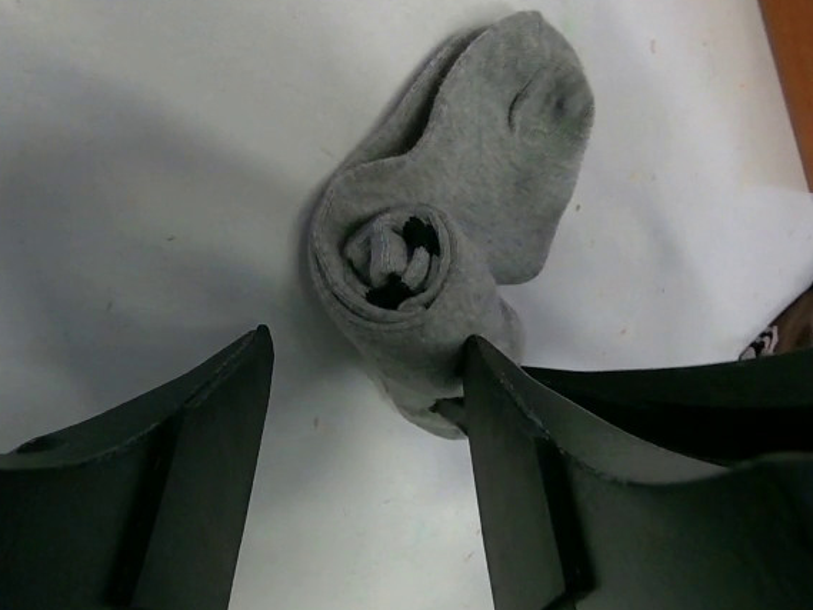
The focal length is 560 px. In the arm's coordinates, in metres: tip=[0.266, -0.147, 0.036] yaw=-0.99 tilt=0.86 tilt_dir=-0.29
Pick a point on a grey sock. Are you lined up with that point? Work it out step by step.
Grey sock: pixel (433, 240)
Going straight down, the gripper lands at: (365, 345)
Gap right in the image ≈ 0.016 m
Gap up in the image ≈ 0.028 m
Image right, in the arm's axes = (cos(yaw), sin(yaw)) = (cos(-0.99), sin(-0.99)) = (0.549, -0.836)
Image up, in the arm's axes = (-sin(yaw), cos(yaw)) = (0.836, 0.549)
Move = gap right × image right + gap up × image up = 0.016 × (0.549, -0.836) + 0.028 × (0.836, 0.549) = (0.032, 0.002) m
Goal = tip + move = (0.266, -0.147) + (0.032, 0.002) = (0.298, -0.145) m
Distance to move = √(0.032² + 0.002²) = 0.032 m
Lined up (within 0.02 m)? 0.032 ≥ 0.02, so no
